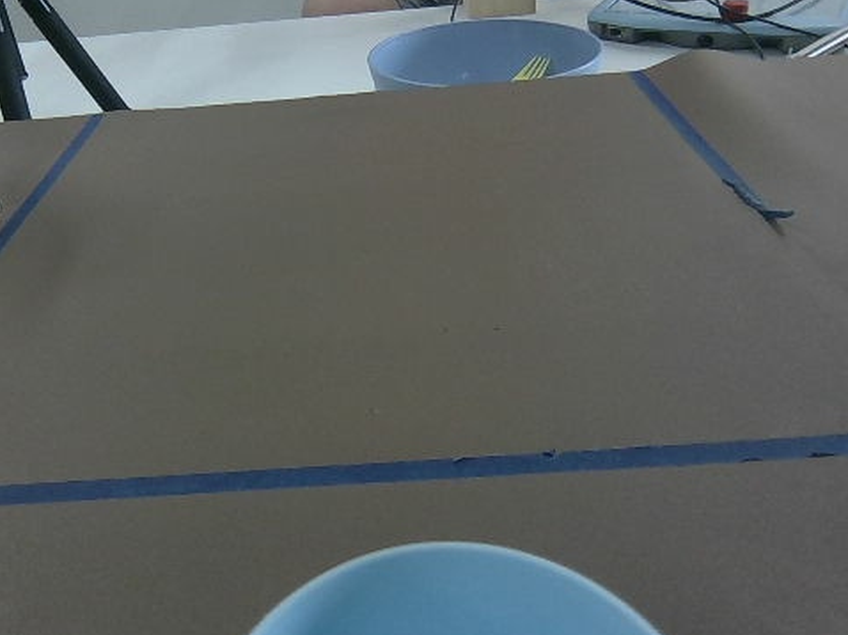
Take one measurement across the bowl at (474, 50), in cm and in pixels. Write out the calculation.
Physical size ≈ 19.6 cm
Edges: (368, 61), (599, 40)
Size in the image = √((599 − 368)² + (61 − 40)²) = 232 px
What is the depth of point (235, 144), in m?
0.55
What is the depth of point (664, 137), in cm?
50.1
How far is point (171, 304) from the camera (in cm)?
38.9
